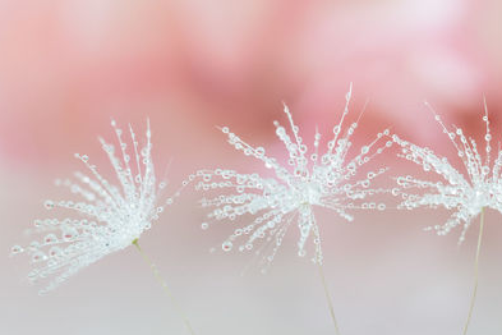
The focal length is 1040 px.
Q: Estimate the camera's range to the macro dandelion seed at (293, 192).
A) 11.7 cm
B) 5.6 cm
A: B
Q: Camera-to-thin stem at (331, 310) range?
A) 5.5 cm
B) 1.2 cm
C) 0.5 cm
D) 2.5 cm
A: A
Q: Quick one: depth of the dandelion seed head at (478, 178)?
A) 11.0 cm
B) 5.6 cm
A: B
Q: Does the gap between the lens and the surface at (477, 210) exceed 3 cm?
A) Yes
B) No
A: A
